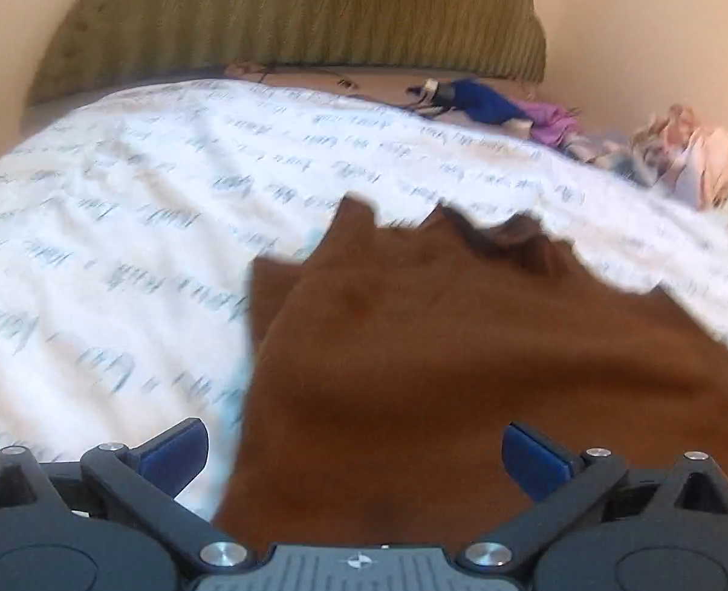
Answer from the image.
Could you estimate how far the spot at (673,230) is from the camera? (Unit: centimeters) 54.5cm
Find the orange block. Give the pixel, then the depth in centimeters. no orange block in view
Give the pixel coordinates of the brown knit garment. (491,379)
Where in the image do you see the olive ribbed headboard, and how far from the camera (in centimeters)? (304,4), 88.1cm
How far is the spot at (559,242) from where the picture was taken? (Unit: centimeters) 38.1cm
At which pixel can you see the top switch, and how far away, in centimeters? not in frame
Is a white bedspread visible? yes
